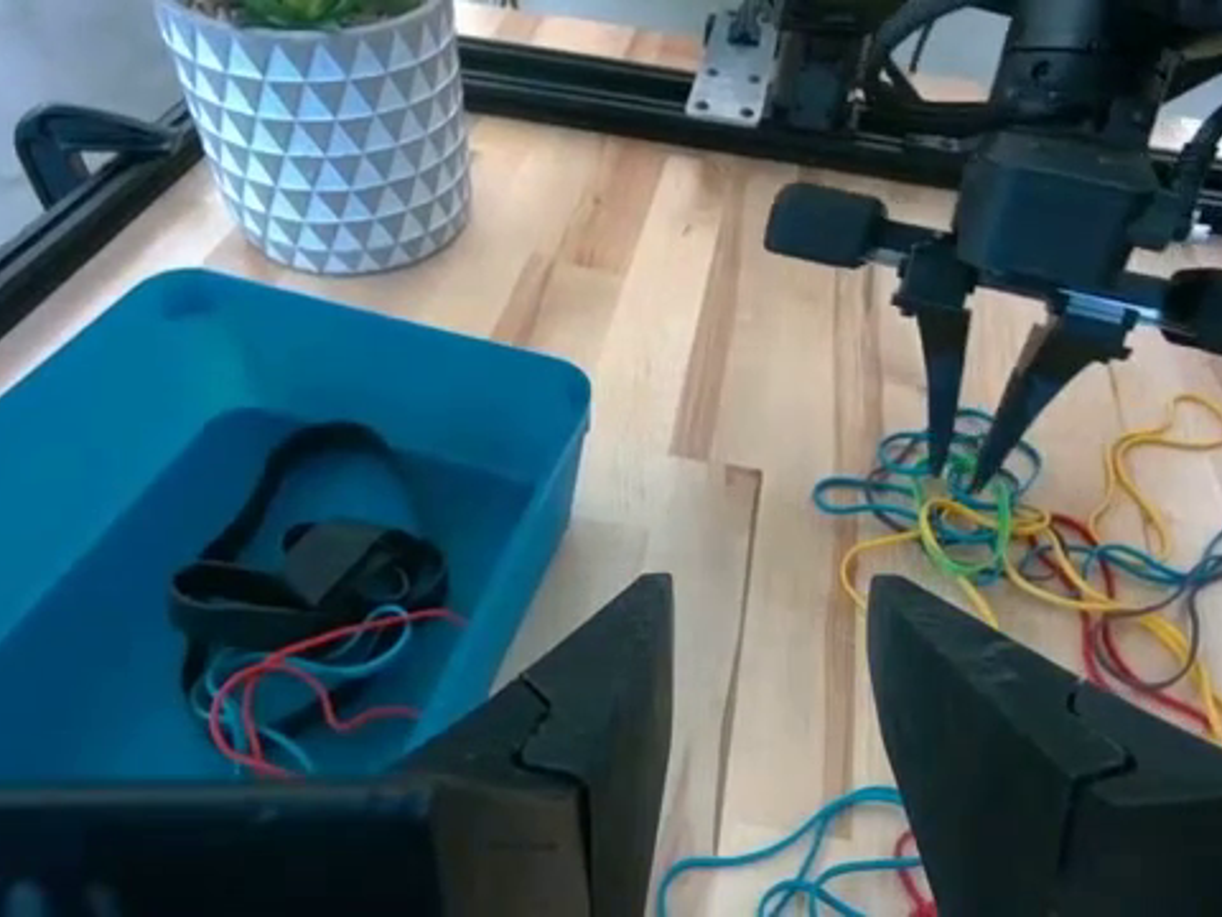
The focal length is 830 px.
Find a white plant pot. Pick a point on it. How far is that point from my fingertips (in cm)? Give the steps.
Where the fingertips would meet: pixel (776, 611), depth ~ 11.0 cm
White plant pot: pixel (327, 110), depth ~ 36.7 cm
Ahead = object depth - fingertip depth = 36.7 - 11.0 = 25.7 cm
Right of the fingertips ~ -17.7 cm
Down from the fingertips ~ -17.8 cm
Straight-line distance = sqrt(ahead**2 + right**2 + down**2) = sqrt(25.7**2 + (-17.7)**2 + (-17.8)**2) = 35.9 cm
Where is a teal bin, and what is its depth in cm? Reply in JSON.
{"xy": [72, 497], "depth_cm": 30.1}
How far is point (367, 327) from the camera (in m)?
0.322
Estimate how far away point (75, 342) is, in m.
0.293
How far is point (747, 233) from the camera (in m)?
0.498
